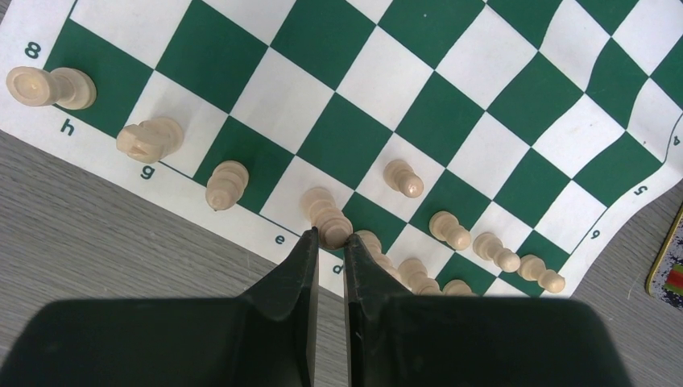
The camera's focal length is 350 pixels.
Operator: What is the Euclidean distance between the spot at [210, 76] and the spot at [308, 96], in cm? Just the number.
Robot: 4.6
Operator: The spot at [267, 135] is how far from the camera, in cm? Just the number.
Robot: 17.1
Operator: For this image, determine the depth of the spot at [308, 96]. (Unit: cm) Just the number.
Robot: 17.0
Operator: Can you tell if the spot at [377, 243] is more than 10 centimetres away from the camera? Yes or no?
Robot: Yes
